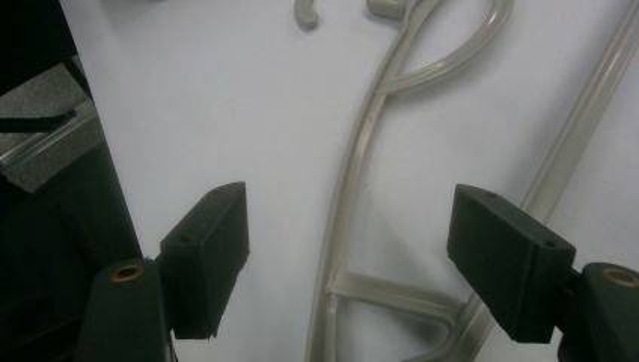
Query: Let me know whether the spot at pixel [513, 74] is farther from the camera than 5 in. (yes/no)
Result: Yes
Query: What distance separates the spot at pixel [556, 178] from the camera? Roughly is fine.
Result: The spot at pixel [556, 178] is at a depth of 5 in.
Query: How far is the spot at pixel [579, 110] from where the picture was taken? Roughly is fine.
Result: The spot at pixel [579, 110] is at a depth of 6 in.
Query: Which would the camera see as farther away: the spot at pixel [193, 76] or the spot at pixel [326, 112]?
Result: Out of the spot at pixel [193, 76] and the spot at pixel [326, 112], the one further from the camera is the spot at pixel [193, 76].
Query: How far from the camera would you say the spot at pixel [565, 115] is? Roughly is fine.
Result: In this image, the depth of the spot at pixel [565, 115] is roughly 6 in.
